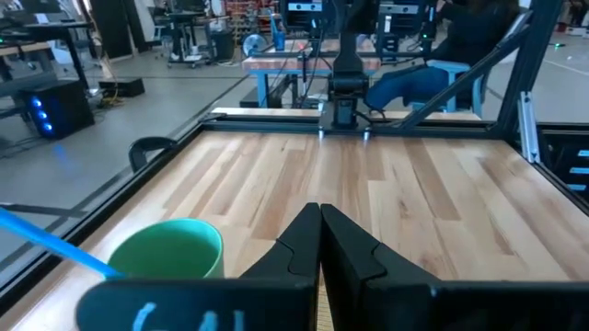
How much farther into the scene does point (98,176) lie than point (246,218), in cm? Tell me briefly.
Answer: Point (98,176) sits 205.4 cm further back.
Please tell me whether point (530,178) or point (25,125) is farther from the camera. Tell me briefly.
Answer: Point (25,125) sits farther back.
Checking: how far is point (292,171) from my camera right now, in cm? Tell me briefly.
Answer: It's roughly 60.7 cm from the lens.
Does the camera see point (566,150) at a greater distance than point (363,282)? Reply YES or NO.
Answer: YES
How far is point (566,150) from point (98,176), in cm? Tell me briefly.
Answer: 297.5 cm or so.
